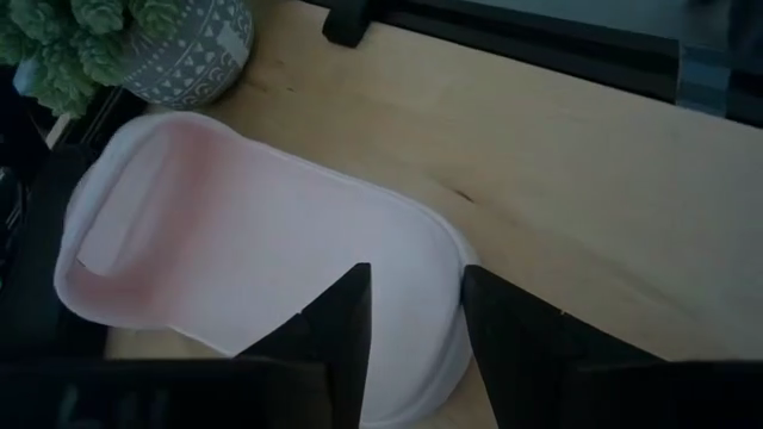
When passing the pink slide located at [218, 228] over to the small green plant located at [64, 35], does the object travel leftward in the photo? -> Yes.
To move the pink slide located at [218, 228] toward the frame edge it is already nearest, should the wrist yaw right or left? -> Right.
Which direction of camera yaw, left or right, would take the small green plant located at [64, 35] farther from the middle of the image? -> Right.
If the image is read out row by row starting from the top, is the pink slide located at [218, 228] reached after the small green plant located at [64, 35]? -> Yes.
